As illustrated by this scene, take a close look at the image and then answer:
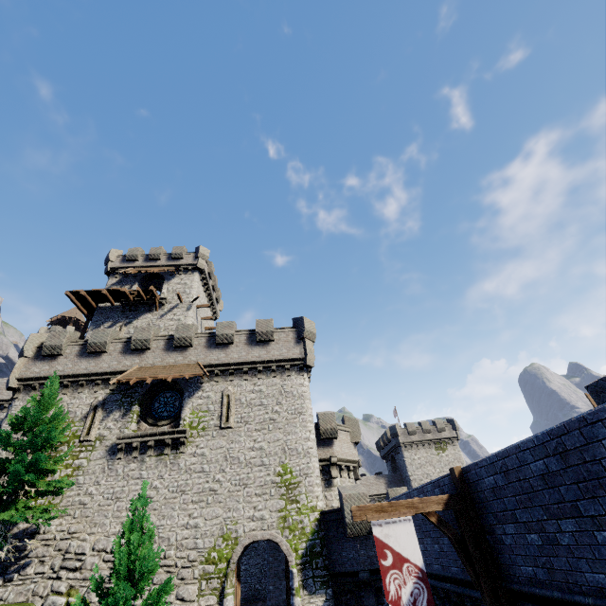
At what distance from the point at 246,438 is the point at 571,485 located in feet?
55.1

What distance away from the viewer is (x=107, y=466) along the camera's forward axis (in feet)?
58.4

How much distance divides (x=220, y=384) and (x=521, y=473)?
18086mm

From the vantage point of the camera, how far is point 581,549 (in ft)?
17.6

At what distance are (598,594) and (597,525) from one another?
3.94 feet

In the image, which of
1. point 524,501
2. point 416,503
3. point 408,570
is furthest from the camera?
point 416,503

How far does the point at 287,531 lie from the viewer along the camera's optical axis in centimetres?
1622

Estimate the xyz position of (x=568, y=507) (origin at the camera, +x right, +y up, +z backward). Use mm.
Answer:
(4872, -3761, -5559)

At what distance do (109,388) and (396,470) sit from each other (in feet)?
163

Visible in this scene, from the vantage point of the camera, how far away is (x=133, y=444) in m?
18.2

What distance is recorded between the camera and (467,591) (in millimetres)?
8969

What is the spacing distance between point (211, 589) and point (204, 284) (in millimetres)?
29046

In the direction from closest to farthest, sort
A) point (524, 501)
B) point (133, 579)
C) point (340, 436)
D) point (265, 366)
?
1. point (524, 501)
2. point (133, 579)
3. point (265, 366)
4. point (340, 436)

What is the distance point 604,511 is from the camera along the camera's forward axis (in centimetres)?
493

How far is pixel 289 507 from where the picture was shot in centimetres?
1688

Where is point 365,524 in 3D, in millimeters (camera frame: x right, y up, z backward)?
(3101, -11054, -15148)

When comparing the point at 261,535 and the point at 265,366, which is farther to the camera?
the point at 265,366

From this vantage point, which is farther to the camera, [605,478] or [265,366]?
[265,366]

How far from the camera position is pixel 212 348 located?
2245 cm

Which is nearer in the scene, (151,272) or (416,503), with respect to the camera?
(416,503)

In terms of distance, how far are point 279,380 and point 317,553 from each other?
9803 millimetres

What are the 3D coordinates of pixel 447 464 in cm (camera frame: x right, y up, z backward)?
(2286, -2556, -4797)

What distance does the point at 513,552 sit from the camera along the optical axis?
6.98 metres
